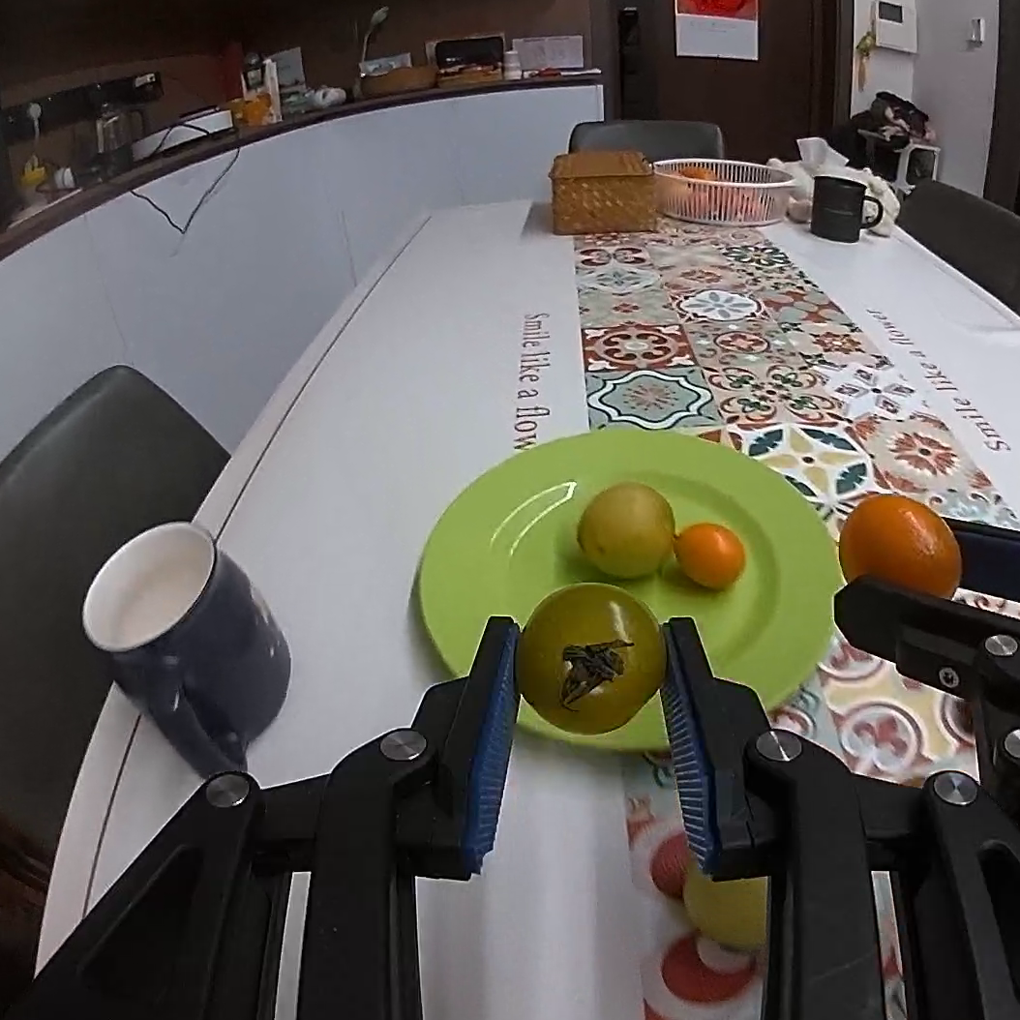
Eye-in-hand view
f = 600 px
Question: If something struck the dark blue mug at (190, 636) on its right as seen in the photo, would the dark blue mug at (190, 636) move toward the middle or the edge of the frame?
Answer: the edge

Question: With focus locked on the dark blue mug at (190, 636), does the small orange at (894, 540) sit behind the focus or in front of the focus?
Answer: in front of the focus

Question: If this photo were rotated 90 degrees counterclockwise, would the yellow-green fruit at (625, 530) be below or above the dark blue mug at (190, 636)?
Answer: above

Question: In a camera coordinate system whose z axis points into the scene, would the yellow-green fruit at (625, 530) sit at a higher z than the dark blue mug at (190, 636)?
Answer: yes

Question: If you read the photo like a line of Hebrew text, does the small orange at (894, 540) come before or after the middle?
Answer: before

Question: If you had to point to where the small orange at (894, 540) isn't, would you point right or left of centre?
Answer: left

